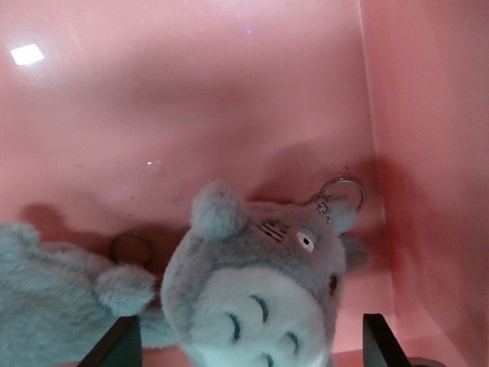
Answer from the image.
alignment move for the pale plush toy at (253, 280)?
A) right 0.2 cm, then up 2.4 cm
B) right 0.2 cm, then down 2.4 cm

A

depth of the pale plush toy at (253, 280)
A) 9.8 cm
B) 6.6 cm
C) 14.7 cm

C

